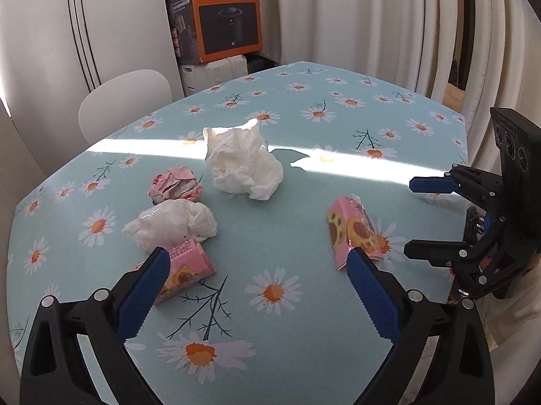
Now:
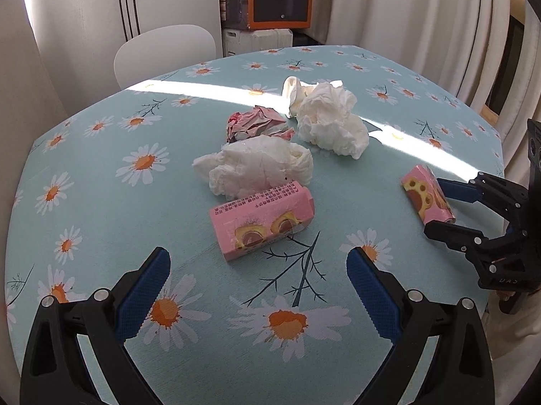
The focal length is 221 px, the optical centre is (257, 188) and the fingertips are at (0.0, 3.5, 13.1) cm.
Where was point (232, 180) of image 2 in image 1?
[148, 241]
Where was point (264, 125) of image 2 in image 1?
[174, 187]
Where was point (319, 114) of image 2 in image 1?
[226, 163]
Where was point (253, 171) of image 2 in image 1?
[160, 234]
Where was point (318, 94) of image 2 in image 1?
[222, 145]
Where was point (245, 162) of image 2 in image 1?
[153, 227]
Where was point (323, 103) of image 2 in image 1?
[226, 153]
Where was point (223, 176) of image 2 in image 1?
[142, 239]
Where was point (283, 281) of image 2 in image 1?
[196, 319]
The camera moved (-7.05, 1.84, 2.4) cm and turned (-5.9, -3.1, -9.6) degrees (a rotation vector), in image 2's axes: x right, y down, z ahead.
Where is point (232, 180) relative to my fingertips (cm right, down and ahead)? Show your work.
Match in image 1: (148, 241)
Lens distortion: too large to triangulate
Estimated depth: about 15.2 cm
Right of the camera = (x - centre x) * depth / focal length = (232 - 257) * 15.2 / 221 = -1.7 cm
Down from the camera = (y - centre y) * depth / focal length = (180 - 188) * 15.2 / 221 = -0.6 cm
Offset = (right, down, depth) - fingertips = (-1.7, -0.6, 15.2) - (0.0, 3.5, 13.1) = (-1.7, -4.1, 2.1) cm
Would the fingertips close on that exact spot? no
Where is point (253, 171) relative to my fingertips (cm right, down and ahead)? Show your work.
Match in image 1: (160, 234)
Lens distortion: too large to triangulate
Estimated depth: about 14.6 cm
Right of the camera = (x - centre x) * depth / focal length = (253 - 257) * 14.6 / 221 = -0.3 cm
Down from the camera = (y - centre y) * depth / focal length = (171 - 188) * 14.6 / 221 = -1.1 cm
Offset = (right, down, depth) - fingertips = (-0.3, -1.1, 14.6) - (0.0, 3.5, 13.1) = (-0.3, -4.6, 1.5) cm
Would the fingertips close on that exact spot? no
